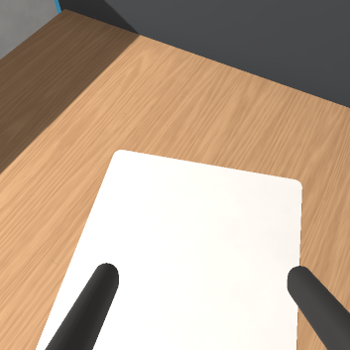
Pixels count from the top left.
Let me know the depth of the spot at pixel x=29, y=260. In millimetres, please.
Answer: ~420 mm
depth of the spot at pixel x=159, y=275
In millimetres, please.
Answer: ~408 mm
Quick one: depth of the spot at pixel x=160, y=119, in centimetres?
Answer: ~53.7 cm
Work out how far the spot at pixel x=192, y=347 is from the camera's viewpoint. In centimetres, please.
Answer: ~36.8 cm
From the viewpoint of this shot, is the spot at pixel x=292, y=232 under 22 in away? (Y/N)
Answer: Y
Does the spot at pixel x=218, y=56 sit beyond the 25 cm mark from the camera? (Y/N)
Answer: Y
